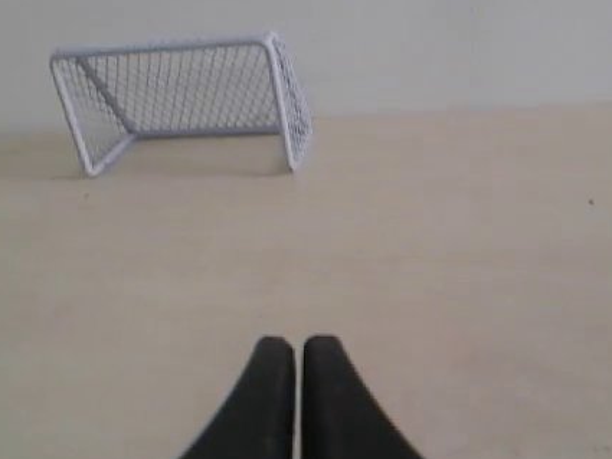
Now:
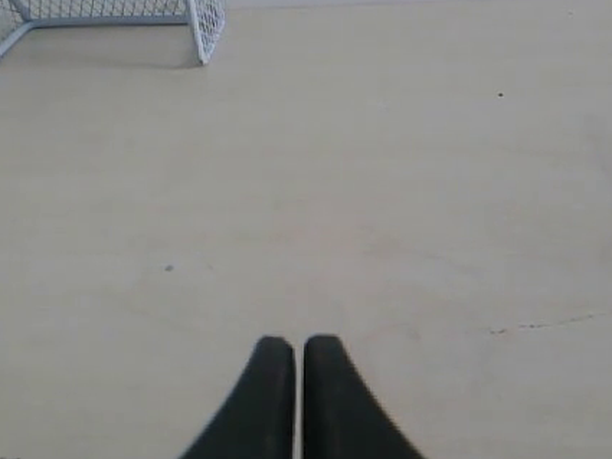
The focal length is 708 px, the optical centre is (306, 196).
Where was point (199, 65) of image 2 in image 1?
[289, 172]
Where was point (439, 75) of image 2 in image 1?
[524, 183]
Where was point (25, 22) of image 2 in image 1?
[129, 134]
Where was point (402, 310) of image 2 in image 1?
[496, 428]
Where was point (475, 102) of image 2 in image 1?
[563, 211]
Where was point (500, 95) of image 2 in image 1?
[588, 204]
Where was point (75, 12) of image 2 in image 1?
[175, 124]
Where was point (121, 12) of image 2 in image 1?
[216, 124]
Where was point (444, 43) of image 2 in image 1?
[527, 151]
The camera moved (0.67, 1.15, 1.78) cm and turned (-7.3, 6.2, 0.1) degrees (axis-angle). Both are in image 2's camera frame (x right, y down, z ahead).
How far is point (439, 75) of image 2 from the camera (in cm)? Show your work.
Same point in image 1: (524, 183)
Lens distortion: small
With the camera's turn undone = (524, 183) rotated by (7.3, -6.2, -0.1) degrees = (444, 93)
Parallax in y = 93 - 75 = 18 px
Pixels from centre = 93 - 196 = -103 px
Depth = (focal length · move down - pixels from centre · move ahead) / parallax = (708 · 1.15 - (-103) · 1.78) / 18 = (814.2 - (-183.34)) / 18 = 997.54 / 18 = 55.4 cm
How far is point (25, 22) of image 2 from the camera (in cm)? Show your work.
Same point in image 1: (129, 134)
Lens distortion: small
With the camera's turn undone = (129, 134) rotated by (7.3, -6.2, -0.1) degrees = (40, 38)
Parallax in y = 38 - 22 = 16 px
Pixels from centre = 38 - 196 = -158 px
Depth = (focal length · move down - pixels from centre · move ahead) / parallax = (708 · 1.15 - (-158) · 1.78) / 16 = (814.2 - (-281.24)) / 16 = 1095.44 / 16 = 68.5 cm
